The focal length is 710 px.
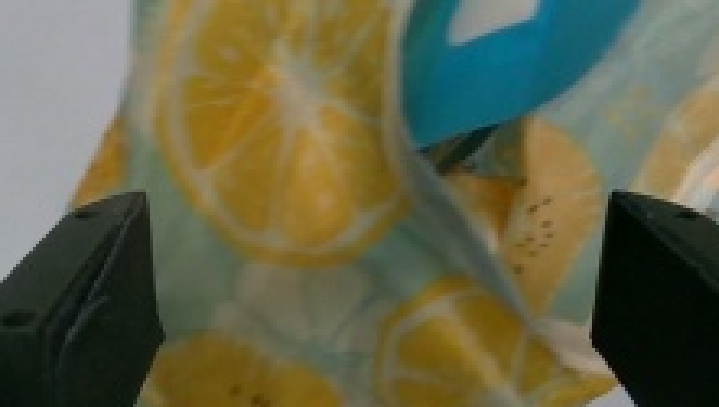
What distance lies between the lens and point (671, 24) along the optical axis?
6.56 inches

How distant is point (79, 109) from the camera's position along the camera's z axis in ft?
0.993

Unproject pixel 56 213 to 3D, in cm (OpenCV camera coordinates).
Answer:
(-12.7, 0.4, 28.8)

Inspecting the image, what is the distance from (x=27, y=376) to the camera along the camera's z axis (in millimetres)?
65

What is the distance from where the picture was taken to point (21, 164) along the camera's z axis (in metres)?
0.289

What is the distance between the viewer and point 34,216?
0.285 meters

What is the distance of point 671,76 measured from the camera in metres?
0.168

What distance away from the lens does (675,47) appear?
0.168 m

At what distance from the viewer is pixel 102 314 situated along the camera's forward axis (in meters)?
0.078

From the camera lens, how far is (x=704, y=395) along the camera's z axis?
0.078 m
